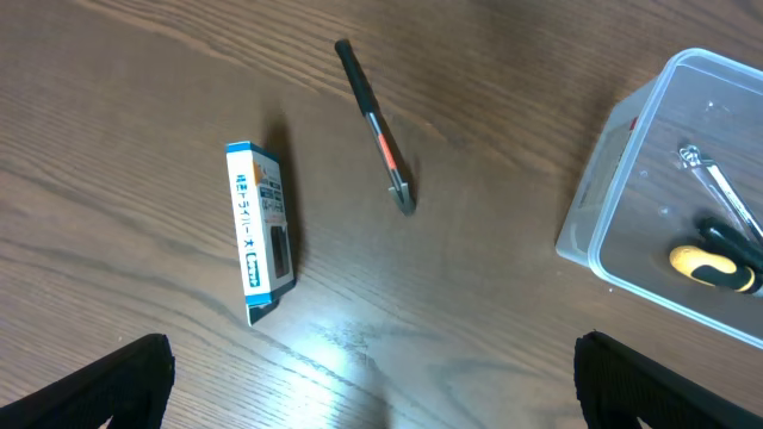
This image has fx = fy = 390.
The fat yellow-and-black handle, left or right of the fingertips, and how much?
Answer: 28.4 cm to the right.
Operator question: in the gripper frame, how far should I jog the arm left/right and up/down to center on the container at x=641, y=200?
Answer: 25.3 cm to the right; 8.1 cm down.
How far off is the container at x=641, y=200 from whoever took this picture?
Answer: About 37.6 cm.
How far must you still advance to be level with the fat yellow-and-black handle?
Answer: About 21.5 cm.
